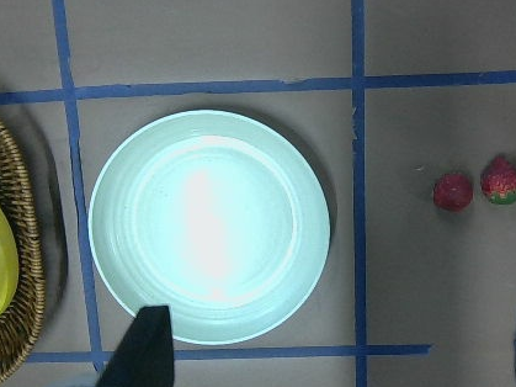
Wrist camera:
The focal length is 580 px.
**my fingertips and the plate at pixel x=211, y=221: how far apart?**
0.339 m from the fingertips.

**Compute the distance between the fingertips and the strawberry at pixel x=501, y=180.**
Roughly 0.333 m.

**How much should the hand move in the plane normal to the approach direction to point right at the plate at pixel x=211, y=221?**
Move the gripper 0.095 m to the left and 0.062 m down.

